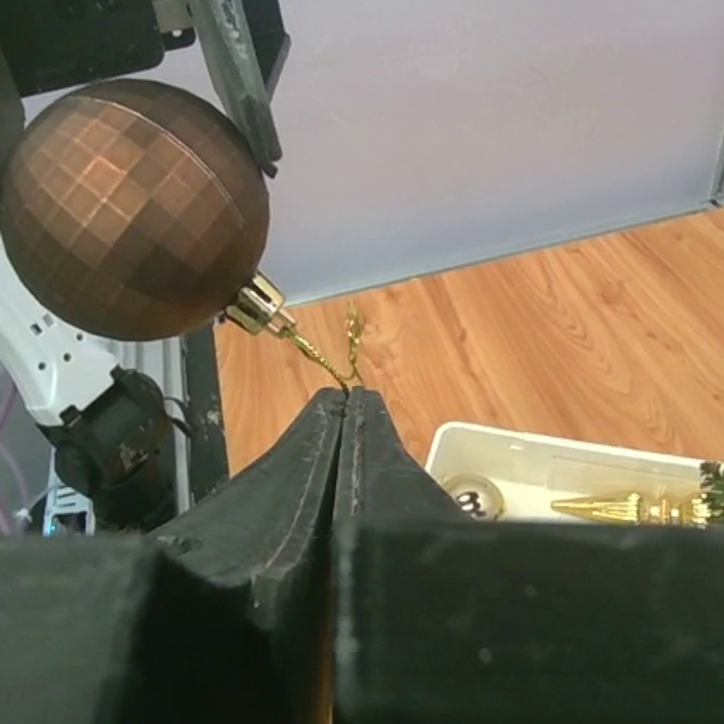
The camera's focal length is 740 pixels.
| width of the brown faceted ball | 4.4 centimeters |
| the brown faceted ball z-depth | 11.7 centimeters |
